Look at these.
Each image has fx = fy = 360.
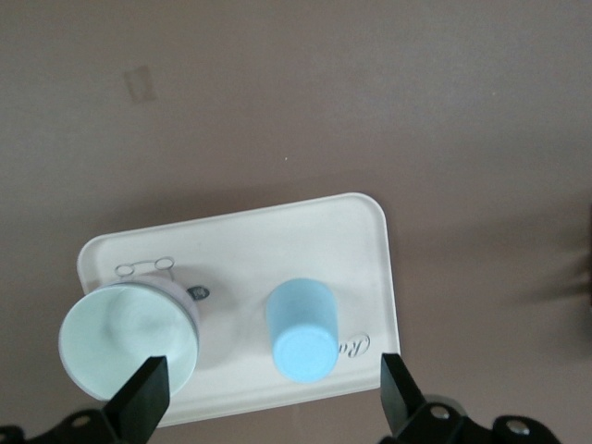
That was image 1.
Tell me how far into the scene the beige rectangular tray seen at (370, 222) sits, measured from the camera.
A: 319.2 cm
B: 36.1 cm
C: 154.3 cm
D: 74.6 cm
B
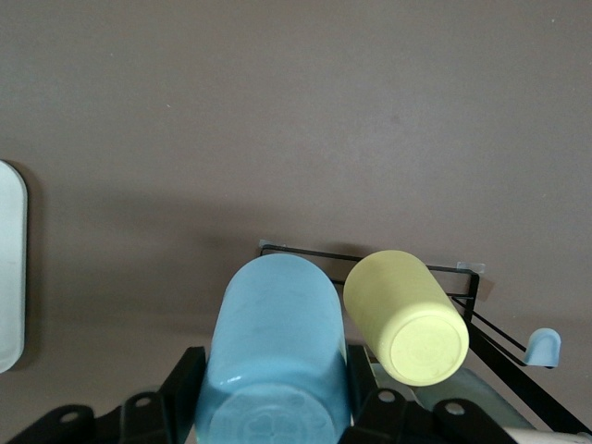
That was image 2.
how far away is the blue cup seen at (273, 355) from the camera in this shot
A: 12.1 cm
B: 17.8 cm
A
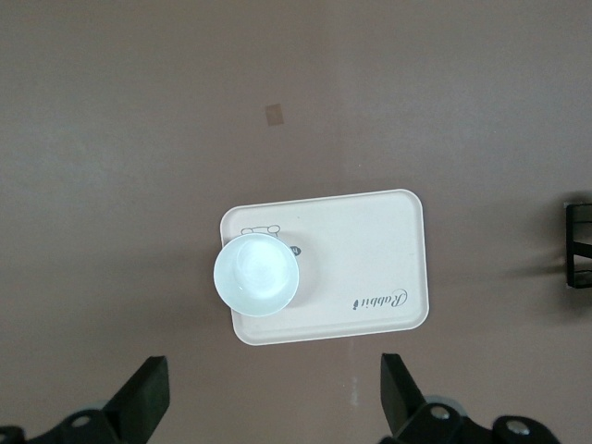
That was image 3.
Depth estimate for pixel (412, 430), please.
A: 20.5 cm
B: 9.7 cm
B
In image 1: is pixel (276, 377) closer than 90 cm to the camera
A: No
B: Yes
B
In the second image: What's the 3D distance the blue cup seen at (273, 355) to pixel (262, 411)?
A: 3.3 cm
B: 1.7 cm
B
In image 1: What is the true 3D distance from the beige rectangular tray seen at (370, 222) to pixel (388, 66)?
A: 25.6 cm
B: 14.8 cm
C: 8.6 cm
B
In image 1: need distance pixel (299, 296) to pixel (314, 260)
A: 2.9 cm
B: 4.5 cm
B
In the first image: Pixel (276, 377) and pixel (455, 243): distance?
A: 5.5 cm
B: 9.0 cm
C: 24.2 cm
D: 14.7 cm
C
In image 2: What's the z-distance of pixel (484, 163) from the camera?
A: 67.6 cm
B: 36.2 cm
B
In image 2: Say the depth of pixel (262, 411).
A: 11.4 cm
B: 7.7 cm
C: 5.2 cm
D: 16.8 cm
A
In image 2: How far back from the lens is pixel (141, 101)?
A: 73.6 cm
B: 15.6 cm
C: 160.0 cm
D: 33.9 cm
D
